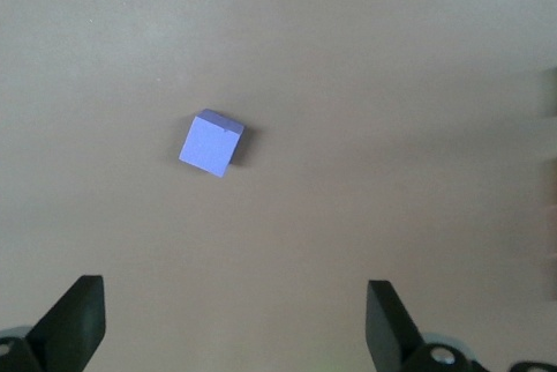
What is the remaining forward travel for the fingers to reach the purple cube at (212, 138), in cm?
38.4 cm forward.

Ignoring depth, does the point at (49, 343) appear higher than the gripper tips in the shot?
No.

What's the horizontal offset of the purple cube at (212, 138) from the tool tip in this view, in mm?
53 mm to the left, more or less.

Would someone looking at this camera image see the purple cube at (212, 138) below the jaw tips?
No.

